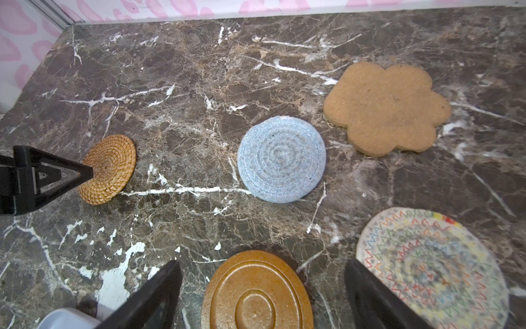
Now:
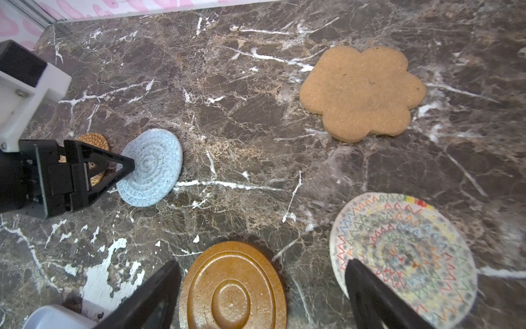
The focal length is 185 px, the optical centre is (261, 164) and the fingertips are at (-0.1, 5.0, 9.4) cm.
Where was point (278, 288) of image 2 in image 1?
[304, 300]
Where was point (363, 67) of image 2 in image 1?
[387, 84]
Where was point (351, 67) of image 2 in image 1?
[375, 82]
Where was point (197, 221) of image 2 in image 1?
[218, 228]
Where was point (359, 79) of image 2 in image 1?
[383, 95]
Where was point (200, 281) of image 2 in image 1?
[223, 289]
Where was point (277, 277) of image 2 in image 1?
[304, 289]
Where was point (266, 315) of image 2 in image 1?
[292, 328]
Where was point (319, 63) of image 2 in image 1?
[343, 77]
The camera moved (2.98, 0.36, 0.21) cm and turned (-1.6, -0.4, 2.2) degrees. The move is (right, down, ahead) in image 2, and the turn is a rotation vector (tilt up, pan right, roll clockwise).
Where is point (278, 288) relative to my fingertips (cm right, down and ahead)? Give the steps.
Match in image 1: (304, 300)
Lens distortion: small
With the camera's turn undone = (304, 300) rotated by (1.6, 0.4, -2.2) degrees = (310, 291)
Disparity in x = 310 - 278 = 32 px
Pixels from centre = 310 - 261 = 49 px
Depth = (focal length * move right - pixels from centre * move ahead) / disparity = (185 * 2.98 - 49 * 0.21) / 32 = (551.3 - 10.29) / 32 = 541.01 / 32 = 16.9 cm
Right of the camera: about 1.6 cm
Down from the camera: about 10.6 cm
From the fingertips = (right, down, depth) - fingertips = (1.6, 10.6, 16.9) - (-0.1, 5.0, 9.4) = (1.7, 5.6, 7.5) cm
Between the fingers? no
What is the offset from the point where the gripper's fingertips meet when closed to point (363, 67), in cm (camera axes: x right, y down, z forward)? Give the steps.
Match in image 1: (387, 84)
Lens distortion: small
With the camera's turn undone = (387, 84) rotated by (1.6, 0.4, -2.2) degrees = (387, 72)
Disparity in x = 387 - 363 = 24 px
Pixels from centre = 387 - 261 = 126 px
Depth = (focal length * move right - pixels from centre * move ahead) / disparity = (185 * 2.98 - 126 * 0.21) / 24 = (551.3 - 26.46) / 24 = 524.84 / 24 = 21.9 cm
Right of the camera: about 12.2 cm
Down from the camera: about -10.6 cm
From the fingertips = (right, down, depth) - fingertips = (12.2, -10.6, 21.9) - (-0.1, 5.0, 9.4) = (12.3, -15.6, 12.5) cm
Between the fingers? no
